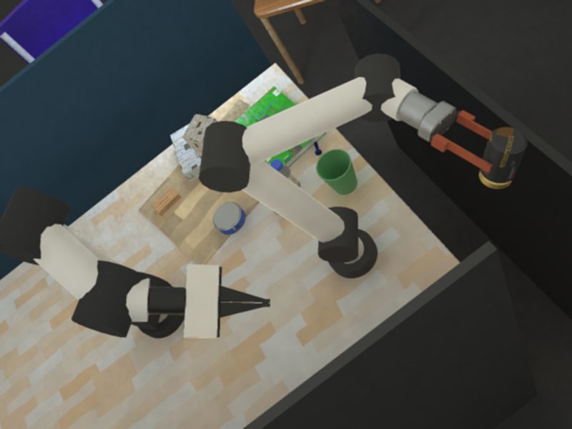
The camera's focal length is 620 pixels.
[request] Now find how far the jar at column 503, row 156 is from the spot at pixel column 78, row 295. [m] Answer in JSON.
[reply] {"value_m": 0.79}
[request] Depth estimate for the cup at column 336, row 168, please. [m] Answer in JSON.
[reply] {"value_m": 1.56}
[request] Say the depth of the jar at column 503, row 156. [m] Answer in JSON.
[reply] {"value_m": 1.03}
[request] How far away from the viewer does the can at column 229, row 218 sit? [m] Answer in JSON.
[reply] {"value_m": 1.62}
